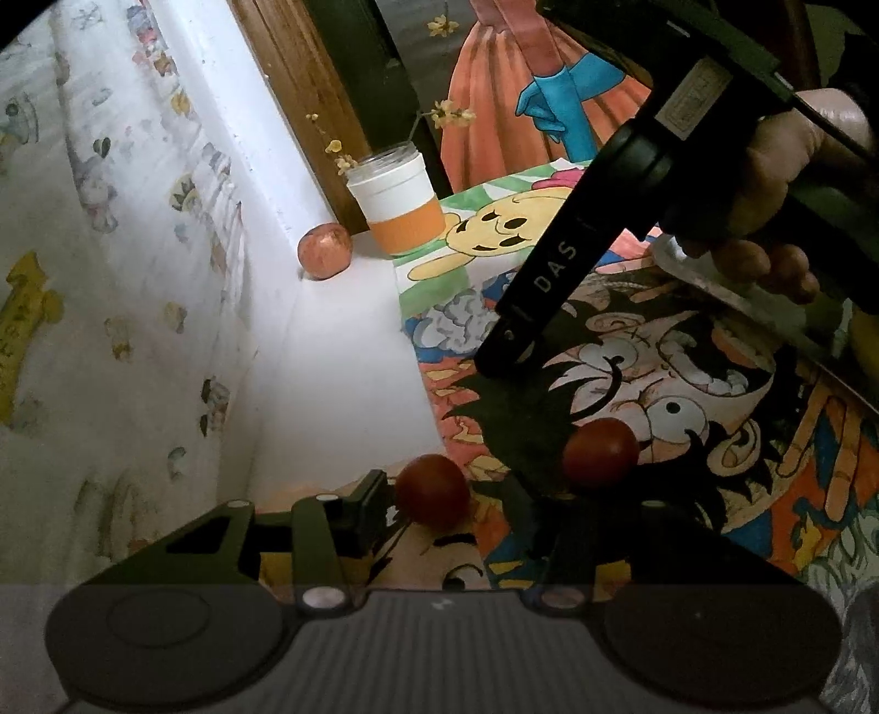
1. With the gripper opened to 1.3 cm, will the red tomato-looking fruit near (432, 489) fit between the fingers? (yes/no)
no
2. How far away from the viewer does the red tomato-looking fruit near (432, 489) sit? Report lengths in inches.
Depth: 6.4 in.
